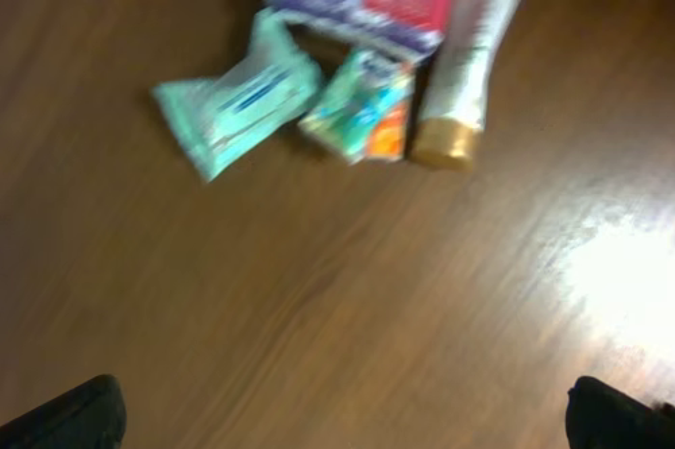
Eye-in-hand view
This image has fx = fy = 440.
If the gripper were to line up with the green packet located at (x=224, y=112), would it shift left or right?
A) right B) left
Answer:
B) left
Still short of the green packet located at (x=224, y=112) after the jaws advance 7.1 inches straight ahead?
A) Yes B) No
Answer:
A) Yes
